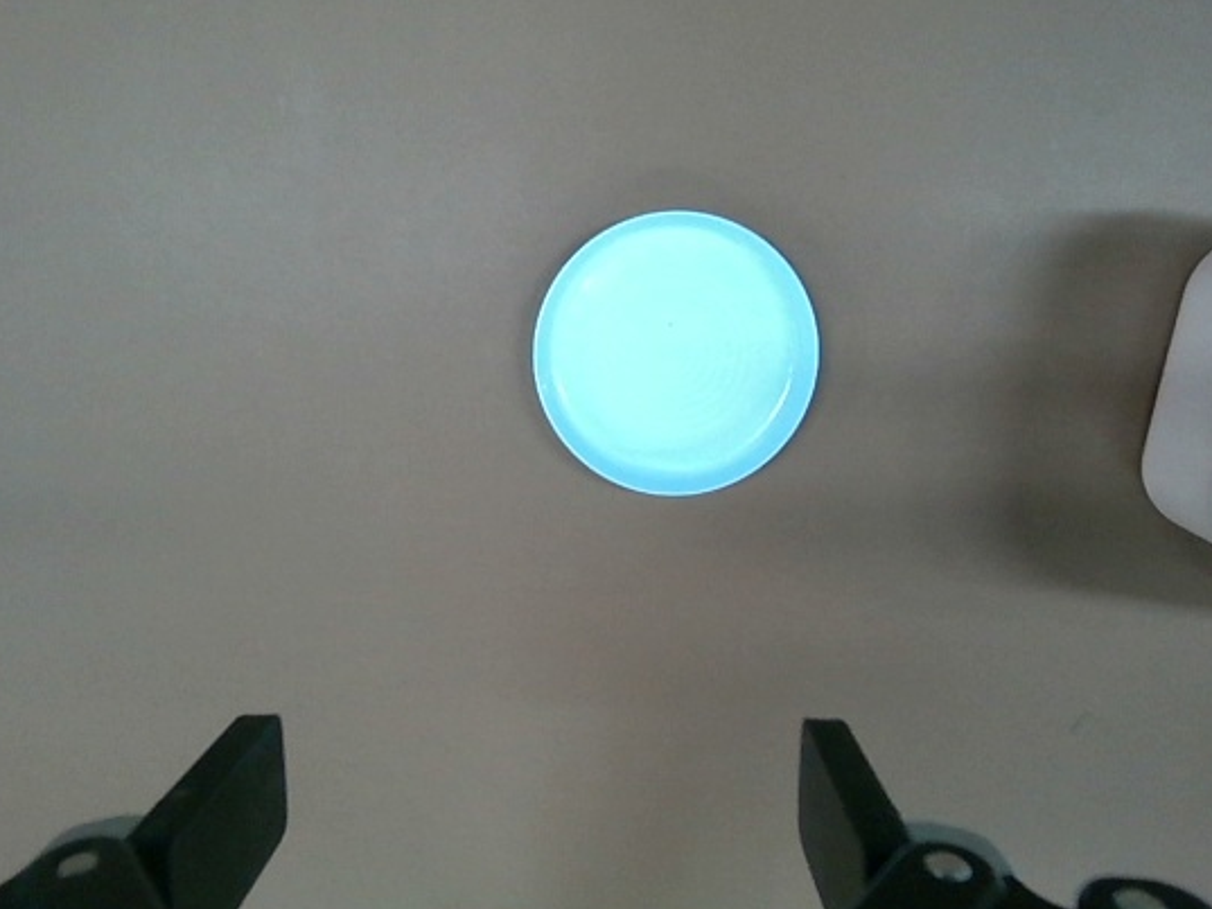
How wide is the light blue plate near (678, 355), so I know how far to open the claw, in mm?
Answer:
188 millimeters
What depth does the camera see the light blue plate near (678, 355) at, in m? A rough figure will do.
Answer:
0.59 meters
